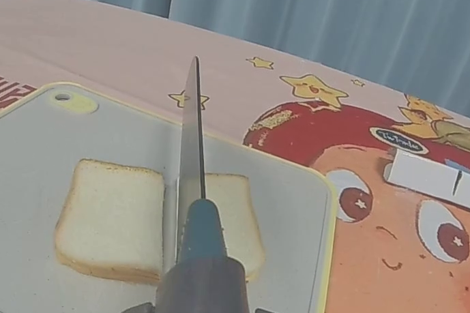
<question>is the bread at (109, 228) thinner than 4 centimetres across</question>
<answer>no</answer>
